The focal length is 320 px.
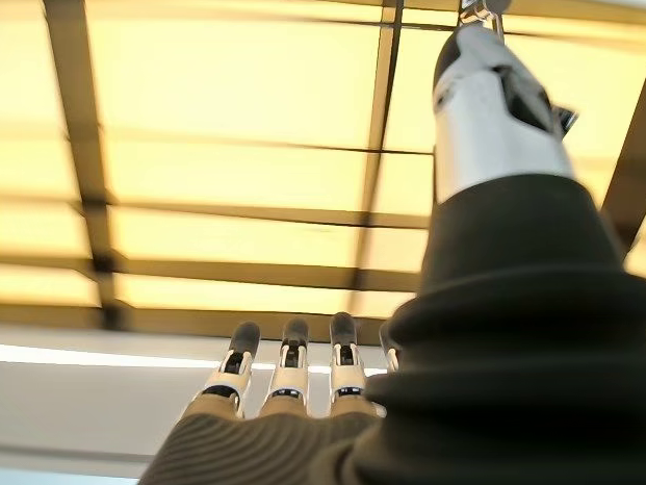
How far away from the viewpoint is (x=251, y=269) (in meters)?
0.798

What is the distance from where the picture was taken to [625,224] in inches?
30.13

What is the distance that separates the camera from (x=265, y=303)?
33.02 inches

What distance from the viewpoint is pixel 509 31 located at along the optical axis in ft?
2.070

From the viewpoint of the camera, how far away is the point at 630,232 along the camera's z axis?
30.38 inches

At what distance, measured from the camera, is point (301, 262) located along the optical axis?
2.598 feet

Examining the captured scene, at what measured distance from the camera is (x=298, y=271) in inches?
31.55

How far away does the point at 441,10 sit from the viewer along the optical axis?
583mm

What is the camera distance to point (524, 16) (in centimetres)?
62.2
